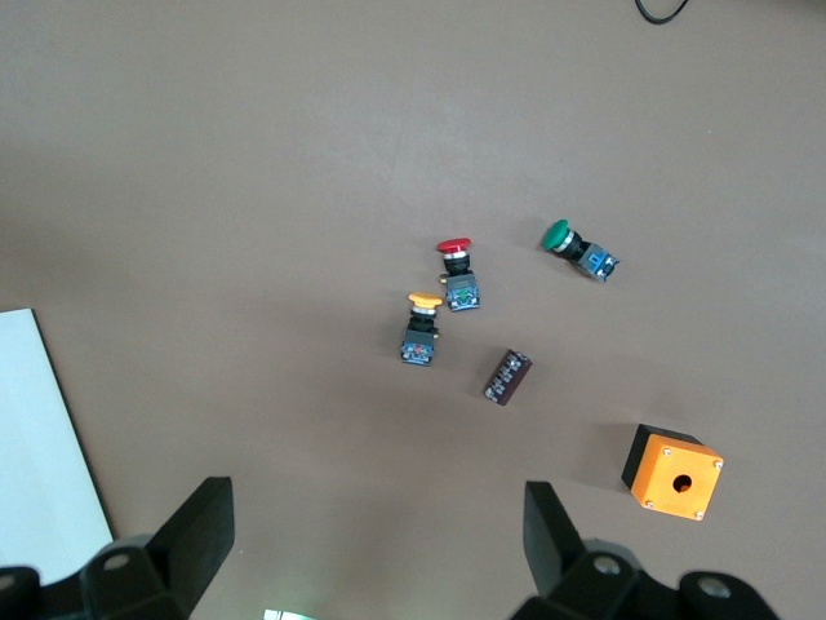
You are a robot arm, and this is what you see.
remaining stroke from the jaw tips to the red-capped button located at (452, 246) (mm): 401
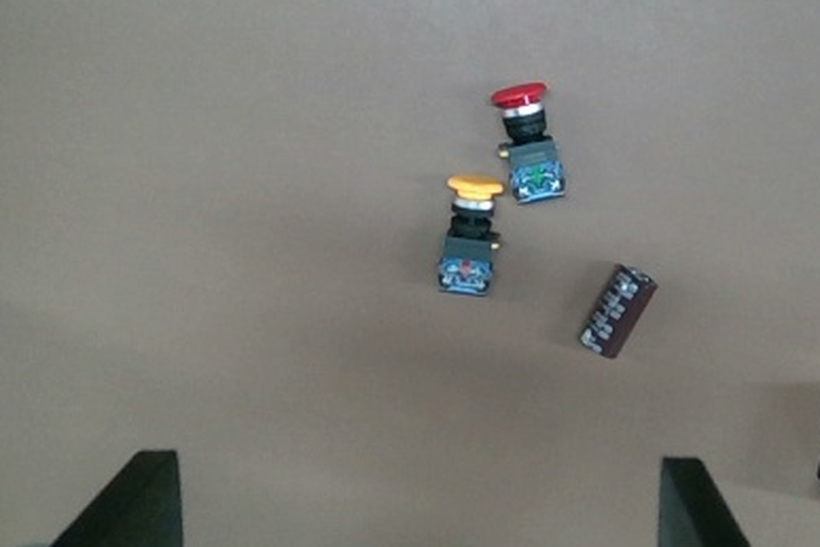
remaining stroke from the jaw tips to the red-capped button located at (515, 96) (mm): 399
